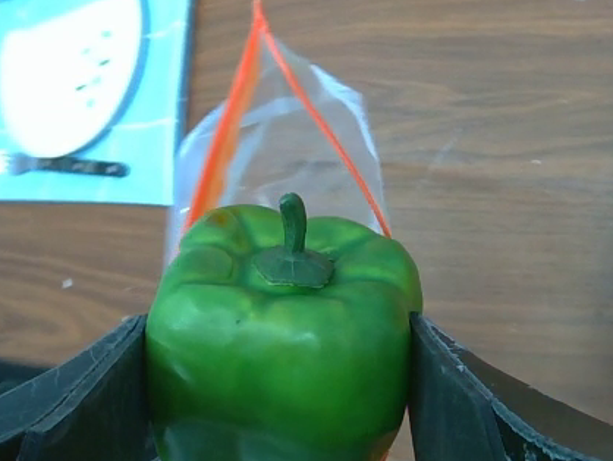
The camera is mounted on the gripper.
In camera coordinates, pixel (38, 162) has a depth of 57.1 centimetres.
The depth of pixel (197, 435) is 12.6 centimetres.
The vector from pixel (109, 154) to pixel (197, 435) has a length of 44.6 centimetres.
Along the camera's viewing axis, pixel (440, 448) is 11.0 centimetres out.
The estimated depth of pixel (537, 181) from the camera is 34.6 centimetres.
